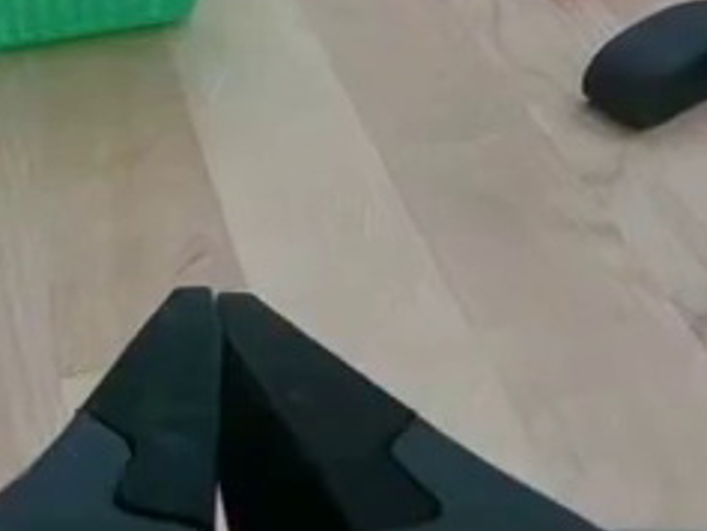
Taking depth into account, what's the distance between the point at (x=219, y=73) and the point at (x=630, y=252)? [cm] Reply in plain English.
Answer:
Around 12.5 centimeters, point to point.
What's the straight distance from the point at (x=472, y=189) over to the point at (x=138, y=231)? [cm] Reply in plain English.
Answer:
8.9 centimeters
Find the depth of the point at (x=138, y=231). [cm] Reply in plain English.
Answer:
I'd say 24.6 centimeters.
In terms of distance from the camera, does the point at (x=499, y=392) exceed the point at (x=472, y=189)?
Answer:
no
